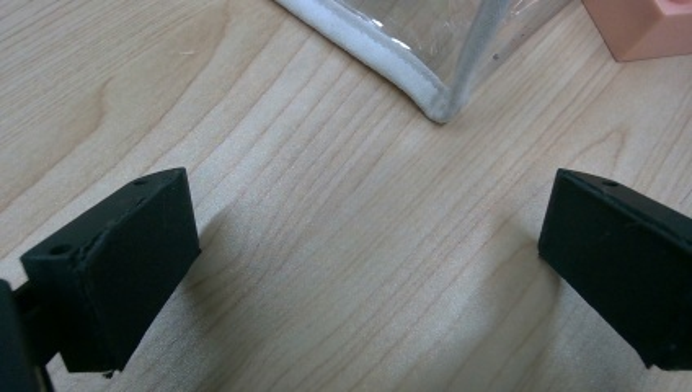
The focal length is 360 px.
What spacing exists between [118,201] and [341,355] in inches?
2.34

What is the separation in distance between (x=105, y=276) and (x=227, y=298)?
0.036m

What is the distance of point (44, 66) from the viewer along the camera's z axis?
0.114 meters

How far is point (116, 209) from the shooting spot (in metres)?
0.064

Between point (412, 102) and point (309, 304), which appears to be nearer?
point (309, 304)

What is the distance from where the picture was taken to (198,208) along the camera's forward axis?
0.098 meters

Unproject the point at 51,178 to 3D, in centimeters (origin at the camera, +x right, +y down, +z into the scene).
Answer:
(-8.4, -0.5, 10.0)

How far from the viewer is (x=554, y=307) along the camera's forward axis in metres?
0.090

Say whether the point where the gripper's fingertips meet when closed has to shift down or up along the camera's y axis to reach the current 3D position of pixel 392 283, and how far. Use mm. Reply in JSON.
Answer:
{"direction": "down", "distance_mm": 27}

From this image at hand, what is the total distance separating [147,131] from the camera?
106mm

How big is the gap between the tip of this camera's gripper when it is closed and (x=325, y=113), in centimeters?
2.4

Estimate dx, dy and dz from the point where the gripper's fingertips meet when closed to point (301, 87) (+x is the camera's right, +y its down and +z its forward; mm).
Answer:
(-19, -30, 6)

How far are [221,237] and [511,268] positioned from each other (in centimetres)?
7.8

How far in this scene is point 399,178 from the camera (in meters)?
0.103

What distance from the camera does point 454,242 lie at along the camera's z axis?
3.78 inches

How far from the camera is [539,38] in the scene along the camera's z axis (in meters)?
0.123

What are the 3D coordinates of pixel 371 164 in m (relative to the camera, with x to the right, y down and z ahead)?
(0.007, -0.009, 0.104)

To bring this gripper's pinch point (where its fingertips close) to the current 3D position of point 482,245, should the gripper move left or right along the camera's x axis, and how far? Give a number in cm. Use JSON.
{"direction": "right", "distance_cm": 3.2}

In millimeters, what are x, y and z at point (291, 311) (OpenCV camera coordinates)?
(-14, 29, 89)

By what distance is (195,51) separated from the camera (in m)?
0.118

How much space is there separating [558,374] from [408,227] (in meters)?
0.050

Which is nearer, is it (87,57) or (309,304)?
(309,304)

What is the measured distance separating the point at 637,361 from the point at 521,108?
0.075 metres

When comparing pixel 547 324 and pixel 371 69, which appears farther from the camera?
pixel 371 69

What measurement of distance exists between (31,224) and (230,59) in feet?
0.243
